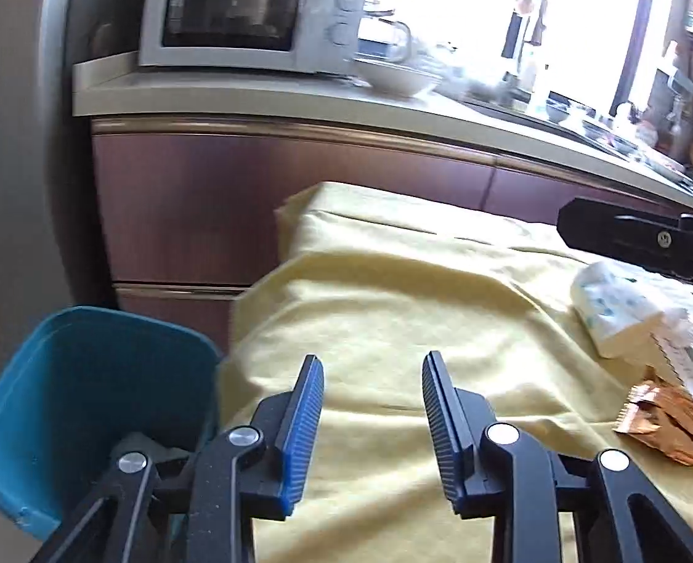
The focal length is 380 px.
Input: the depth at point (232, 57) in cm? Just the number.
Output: 62
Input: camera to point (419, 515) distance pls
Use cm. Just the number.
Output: 15
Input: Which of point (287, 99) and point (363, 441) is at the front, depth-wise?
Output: point (363, 441)
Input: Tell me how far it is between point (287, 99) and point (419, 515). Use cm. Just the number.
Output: 54
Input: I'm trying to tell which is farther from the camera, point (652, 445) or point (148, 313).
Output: point (148, 313)
